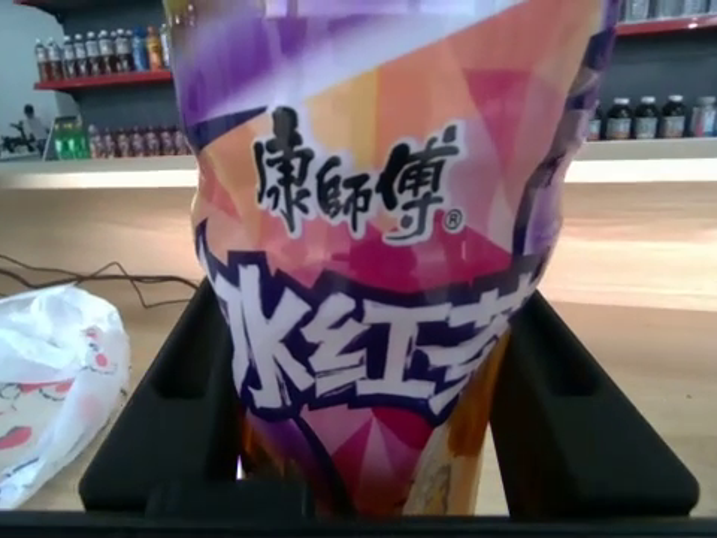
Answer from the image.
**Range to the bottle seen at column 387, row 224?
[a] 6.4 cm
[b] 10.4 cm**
a

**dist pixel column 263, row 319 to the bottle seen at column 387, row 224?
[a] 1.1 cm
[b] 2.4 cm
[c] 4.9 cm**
b

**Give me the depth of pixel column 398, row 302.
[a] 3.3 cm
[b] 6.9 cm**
b

